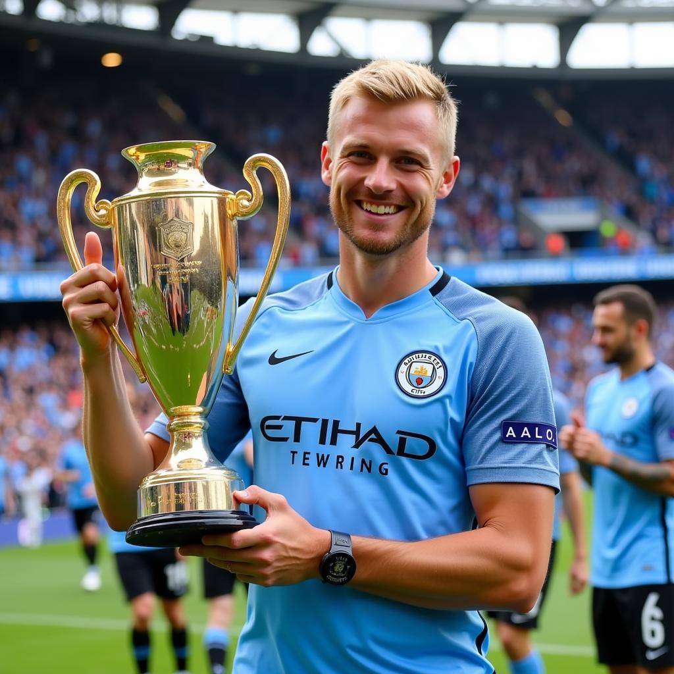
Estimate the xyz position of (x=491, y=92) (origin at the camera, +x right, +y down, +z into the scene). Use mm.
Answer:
(4321, -6845, 30547)

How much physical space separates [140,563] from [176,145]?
4724mm

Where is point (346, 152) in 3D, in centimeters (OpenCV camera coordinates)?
(2, -35, 208)

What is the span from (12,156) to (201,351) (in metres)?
22.0

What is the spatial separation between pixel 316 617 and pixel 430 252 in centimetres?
2225

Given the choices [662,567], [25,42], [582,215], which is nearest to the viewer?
[662,567]

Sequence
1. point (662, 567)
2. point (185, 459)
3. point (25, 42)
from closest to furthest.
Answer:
point (185, 459) < point (662, 567) < point (25, 42)

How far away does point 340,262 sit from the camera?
2.30 meters

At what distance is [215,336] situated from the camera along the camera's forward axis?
6.87 ft

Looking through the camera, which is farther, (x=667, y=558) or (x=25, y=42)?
(x=25, y=42)

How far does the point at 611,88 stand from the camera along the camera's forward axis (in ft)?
104

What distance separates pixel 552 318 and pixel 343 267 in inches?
990

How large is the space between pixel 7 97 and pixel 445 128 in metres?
23.5

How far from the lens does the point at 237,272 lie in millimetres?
2139

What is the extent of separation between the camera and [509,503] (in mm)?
2012

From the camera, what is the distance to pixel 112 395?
6.79 ft

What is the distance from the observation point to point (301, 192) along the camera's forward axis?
2609 centimetres

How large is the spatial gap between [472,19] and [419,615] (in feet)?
91.4

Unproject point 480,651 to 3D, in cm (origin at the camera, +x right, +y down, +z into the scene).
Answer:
(28, 62, 215)

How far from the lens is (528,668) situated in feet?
17.3

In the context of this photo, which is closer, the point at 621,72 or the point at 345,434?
the point at 345,434

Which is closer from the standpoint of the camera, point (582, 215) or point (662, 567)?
point (662, 567)

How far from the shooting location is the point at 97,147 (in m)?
24.3
